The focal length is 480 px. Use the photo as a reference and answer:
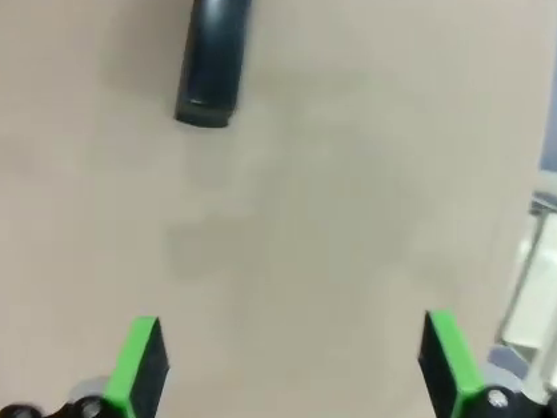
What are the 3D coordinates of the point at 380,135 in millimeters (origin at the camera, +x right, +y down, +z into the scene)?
(68, -49, 314)

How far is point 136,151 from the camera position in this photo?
0.282 meters

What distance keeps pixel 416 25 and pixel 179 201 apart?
0.646 ft

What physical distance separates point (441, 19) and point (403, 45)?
39 millimetres

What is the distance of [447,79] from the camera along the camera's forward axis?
0.317m

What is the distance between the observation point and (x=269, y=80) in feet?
0.956

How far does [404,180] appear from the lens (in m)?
0.324

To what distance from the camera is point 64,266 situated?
0.284m

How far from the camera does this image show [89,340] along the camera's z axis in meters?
0.296

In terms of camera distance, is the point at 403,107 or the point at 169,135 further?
the point at 403,107

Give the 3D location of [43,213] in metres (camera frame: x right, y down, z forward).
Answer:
(-0.146, 0.004, 0.276)

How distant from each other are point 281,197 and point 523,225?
0.661 ft

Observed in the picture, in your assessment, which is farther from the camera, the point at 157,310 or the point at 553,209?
the point at 553,209

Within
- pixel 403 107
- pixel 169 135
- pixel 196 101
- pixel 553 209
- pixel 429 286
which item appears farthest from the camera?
pixel 553 209

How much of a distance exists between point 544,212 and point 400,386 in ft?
2.745

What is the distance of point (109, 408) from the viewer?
9.4 centimetres

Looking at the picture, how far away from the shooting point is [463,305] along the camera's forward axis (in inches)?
13.97

